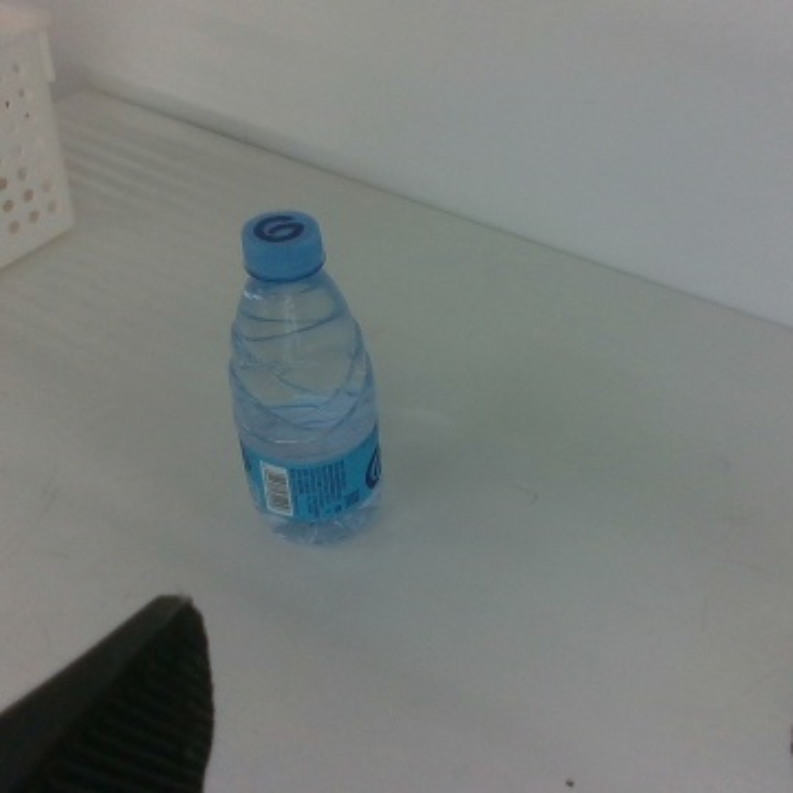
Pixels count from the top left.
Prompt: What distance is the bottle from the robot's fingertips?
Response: 31.0cm.

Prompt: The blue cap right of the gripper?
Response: No.

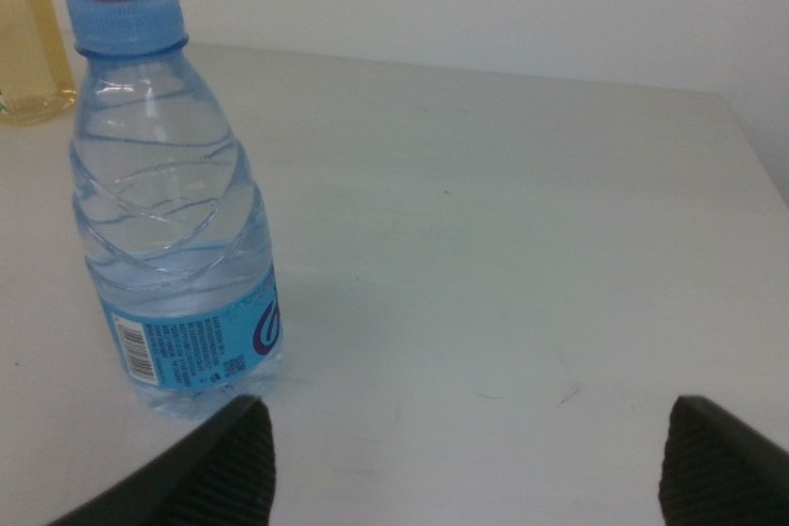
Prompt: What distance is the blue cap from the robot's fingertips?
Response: 15.1cm.

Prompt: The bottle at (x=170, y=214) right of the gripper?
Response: No.

